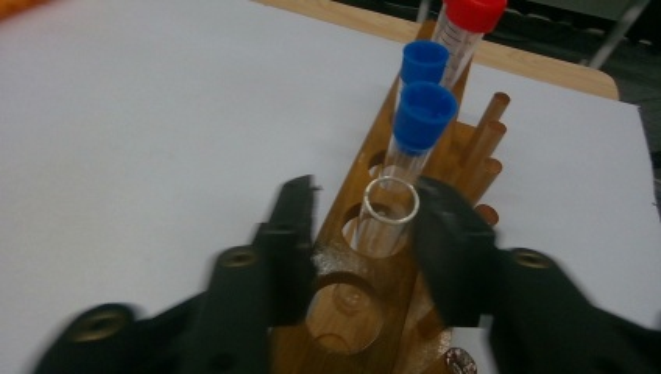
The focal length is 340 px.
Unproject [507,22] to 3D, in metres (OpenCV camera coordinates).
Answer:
(0.925, -0.856, 1.752)

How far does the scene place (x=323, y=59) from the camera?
336 millimetres

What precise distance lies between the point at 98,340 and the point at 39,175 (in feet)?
0.79

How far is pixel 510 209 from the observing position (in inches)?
9.07

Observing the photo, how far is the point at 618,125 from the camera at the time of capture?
0.29m

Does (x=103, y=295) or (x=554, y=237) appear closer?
(x=103, y=295)

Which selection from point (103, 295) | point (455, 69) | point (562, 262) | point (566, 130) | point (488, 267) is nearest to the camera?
point (488, 267)

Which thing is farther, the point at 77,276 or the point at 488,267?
the point at 77,276

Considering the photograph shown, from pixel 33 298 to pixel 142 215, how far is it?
66 millimetres

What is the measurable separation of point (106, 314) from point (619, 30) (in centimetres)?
175.3

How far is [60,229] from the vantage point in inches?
8.07

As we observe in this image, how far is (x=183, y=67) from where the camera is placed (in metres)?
0.32

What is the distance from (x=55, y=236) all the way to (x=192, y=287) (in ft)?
0.31

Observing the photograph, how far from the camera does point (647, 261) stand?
0.21 m

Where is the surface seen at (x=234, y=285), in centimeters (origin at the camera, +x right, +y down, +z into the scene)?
(-1.8, 1.8, 6.3)

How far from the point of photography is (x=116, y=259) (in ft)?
0.64

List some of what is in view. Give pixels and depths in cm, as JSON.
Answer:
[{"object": "red-capped tube", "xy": [468, 24], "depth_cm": 13.1}]

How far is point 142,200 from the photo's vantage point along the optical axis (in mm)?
221
